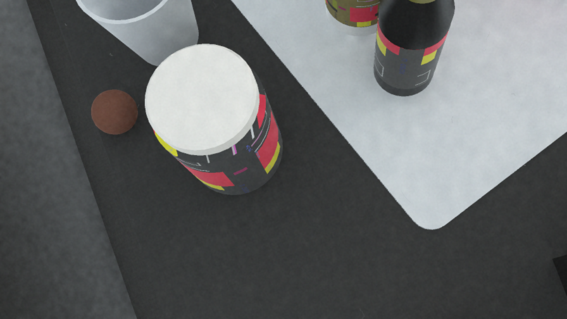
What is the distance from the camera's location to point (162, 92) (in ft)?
1.112

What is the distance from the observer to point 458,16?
45.7 centimetres

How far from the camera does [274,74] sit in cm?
46.5

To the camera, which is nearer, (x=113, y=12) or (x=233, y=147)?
(x=233, y=147)

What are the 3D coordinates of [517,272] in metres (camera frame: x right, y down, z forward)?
(0.170, 0.082, 0.399)

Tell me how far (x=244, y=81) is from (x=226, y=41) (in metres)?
0.156

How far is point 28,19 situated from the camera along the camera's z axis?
1323 millimetres

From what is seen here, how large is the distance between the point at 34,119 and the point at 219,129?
874 millimetres

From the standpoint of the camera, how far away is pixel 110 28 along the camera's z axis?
0.400 meters

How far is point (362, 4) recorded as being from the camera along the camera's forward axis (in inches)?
16.33

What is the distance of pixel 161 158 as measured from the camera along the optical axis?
45.5cm

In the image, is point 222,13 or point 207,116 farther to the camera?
point 222,13

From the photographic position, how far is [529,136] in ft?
1.386

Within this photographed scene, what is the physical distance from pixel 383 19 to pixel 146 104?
0.162m

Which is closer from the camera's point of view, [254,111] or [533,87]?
[254,111]

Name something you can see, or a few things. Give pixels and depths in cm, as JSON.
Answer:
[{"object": "ball", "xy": [114, 111], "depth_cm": 43.4}, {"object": "jar", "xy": [214, 118], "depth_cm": 33.0}]

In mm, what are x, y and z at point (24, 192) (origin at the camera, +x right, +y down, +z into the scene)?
(-423, 54, 897)

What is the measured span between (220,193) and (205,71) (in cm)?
13.0
